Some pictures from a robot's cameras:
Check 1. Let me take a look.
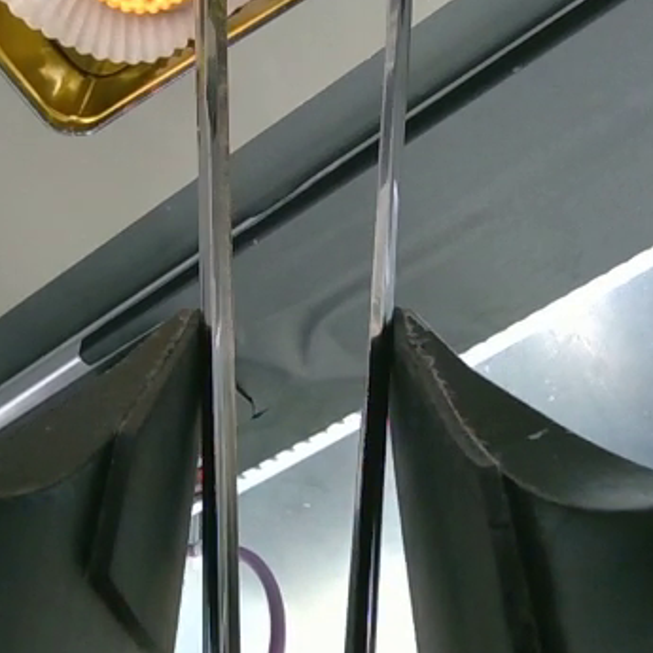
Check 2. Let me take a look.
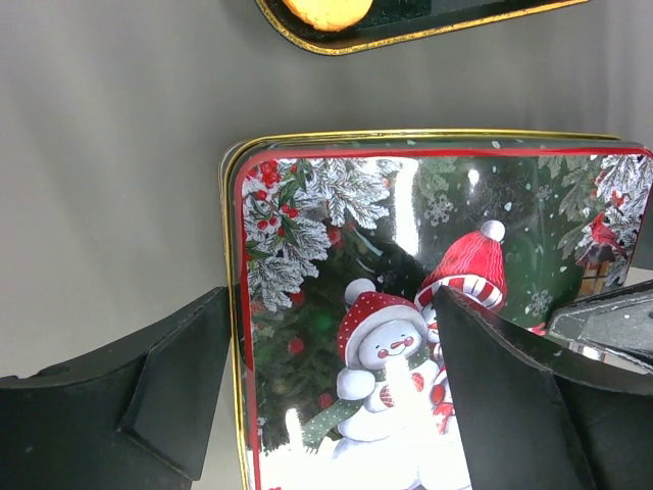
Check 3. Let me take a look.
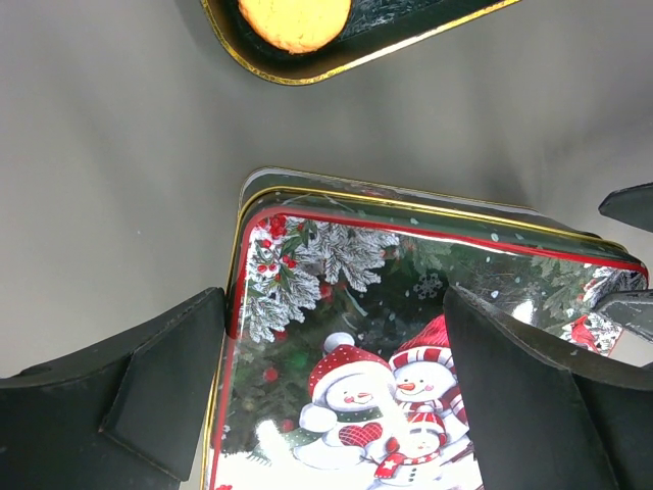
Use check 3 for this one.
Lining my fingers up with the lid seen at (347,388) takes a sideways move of 0.6 cm to the right.
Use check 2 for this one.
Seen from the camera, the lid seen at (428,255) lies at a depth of 14.4 cm.
